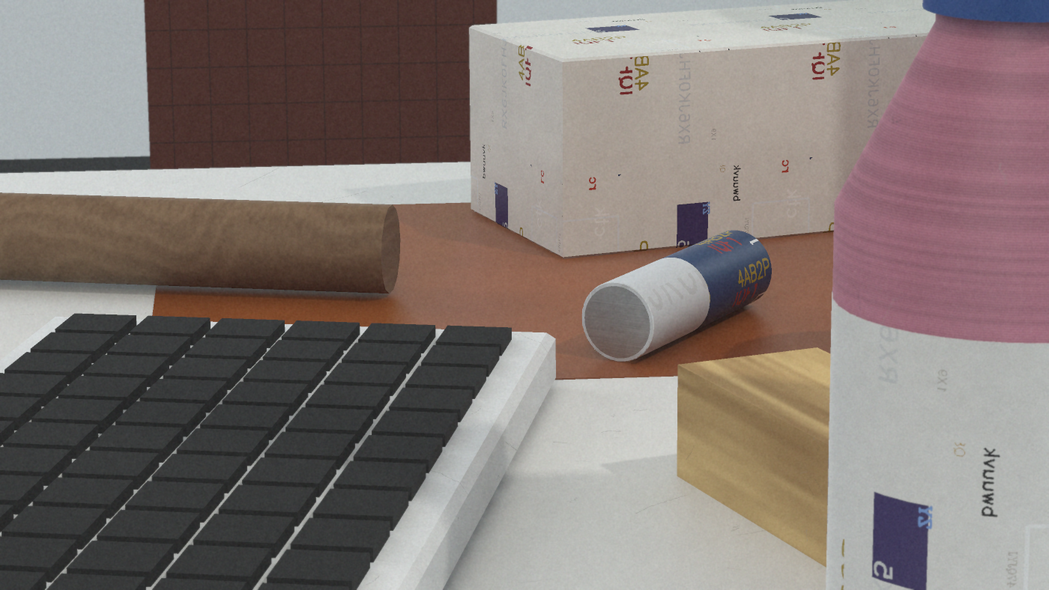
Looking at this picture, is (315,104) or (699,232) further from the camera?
(315,104)

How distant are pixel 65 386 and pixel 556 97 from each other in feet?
0.74

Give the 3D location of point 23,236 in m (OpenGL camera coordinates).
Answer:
(-0.141, 0.017, -0.807)

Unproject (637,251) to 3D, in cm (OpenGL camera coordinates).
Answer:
(3.4, 1.3, -85.6)

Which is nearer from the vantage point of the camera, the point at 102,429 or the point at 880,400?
the point at 880,400

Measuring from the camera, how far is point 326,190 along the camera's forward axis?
3.111 ft

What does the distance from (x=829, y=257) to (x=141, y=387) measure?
0.26 meters

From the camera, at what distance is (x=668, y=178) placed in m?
0.85

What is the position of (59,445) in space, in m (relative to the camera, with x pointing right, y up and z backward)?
(-0.099, -0.032, -0.608)

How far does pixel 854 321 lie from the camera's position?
433 mm

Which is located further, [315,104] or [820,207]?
[315,104]

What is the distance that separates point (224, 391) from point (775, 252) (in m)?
0.25

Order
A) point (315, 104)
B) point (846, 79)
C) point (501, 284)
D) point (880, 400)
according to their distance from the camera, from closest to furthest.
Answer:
1. point (880, 400)
2. point (501, 284)
3. point (846, 79)
4. point (315, 104)

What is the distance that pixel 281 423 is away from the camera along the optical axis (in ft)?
2.06

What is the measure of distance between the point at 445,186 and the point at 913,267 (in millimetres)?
541

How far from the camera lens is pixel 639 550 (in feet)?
1.94

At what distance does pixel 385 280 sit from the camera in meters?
0.80

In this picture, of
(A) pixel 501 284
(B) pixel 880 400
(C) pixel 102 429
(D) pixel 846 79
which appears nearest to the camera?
(B) pixel 880 400

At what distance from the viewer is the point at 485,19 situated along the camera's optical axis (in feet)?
7.72

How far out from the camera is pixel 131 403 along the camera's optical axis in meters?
0.65

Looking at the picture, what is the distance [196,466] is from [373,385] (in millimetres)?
72

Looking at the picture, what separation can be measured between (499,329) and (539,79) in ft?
0.54

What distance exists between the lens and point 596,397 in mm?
703
